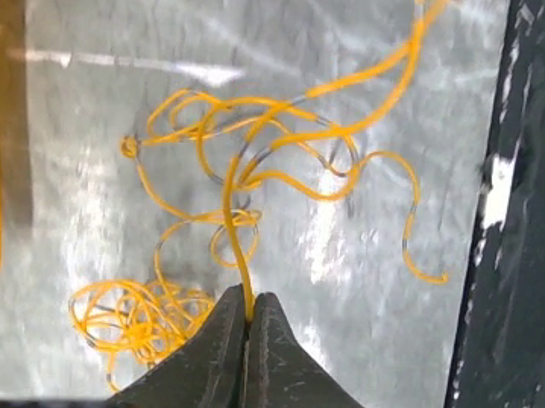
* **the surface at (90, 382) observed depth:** 24.8 cm
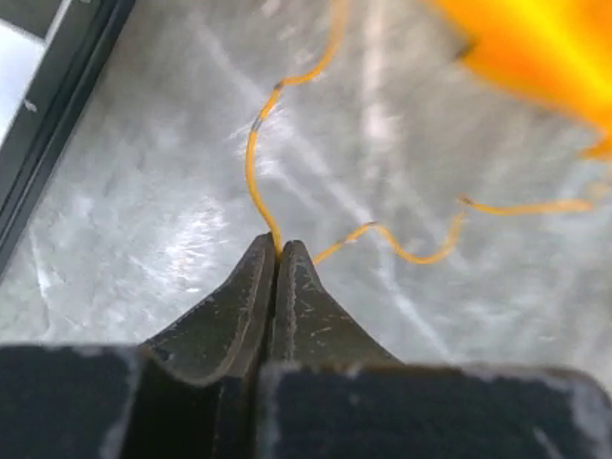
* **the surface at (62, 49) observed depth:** 15.8 cm
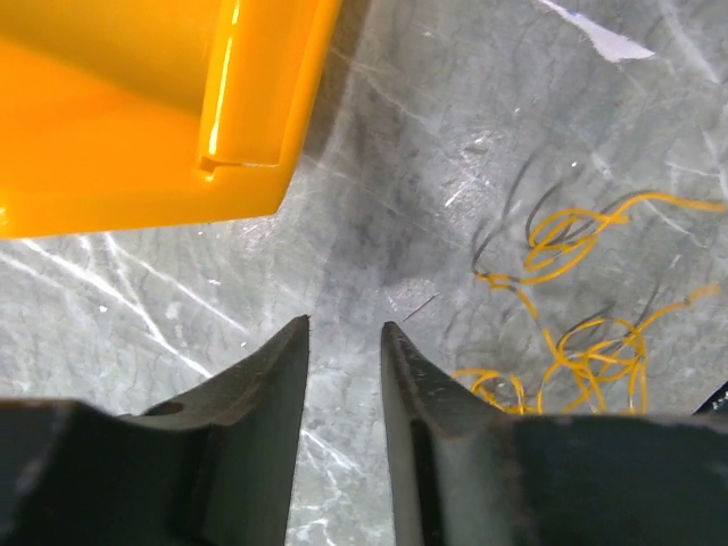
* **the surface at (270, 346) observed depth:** 11.5 cm
